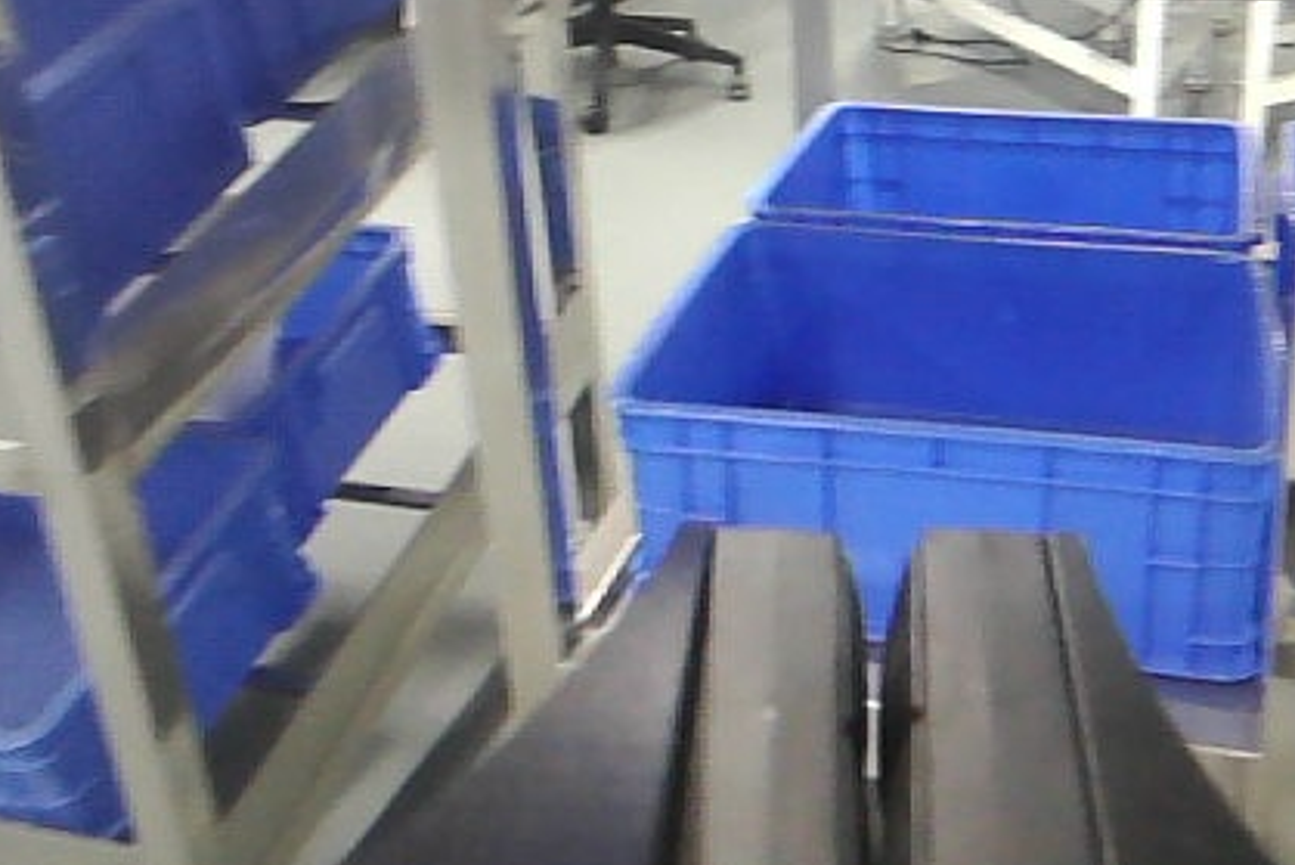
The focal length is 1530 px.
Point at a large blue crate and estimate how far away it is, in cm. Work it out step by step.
Pixel: (1070, 178)
Endpoints: (780, 162), (1257, 186)
Span in the image = sqrt((1257 - 780)**2 + (186 - 162)**2) = 478 px
Physical span ~ 40.0 cm
Distance = focal length * physical span / span in the image = 1530 * 40.0 / 478 = 128.0 cm
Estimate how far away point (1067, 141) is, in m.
1.33
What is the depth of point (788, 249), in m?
1.15
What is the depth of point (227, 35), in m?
1.15
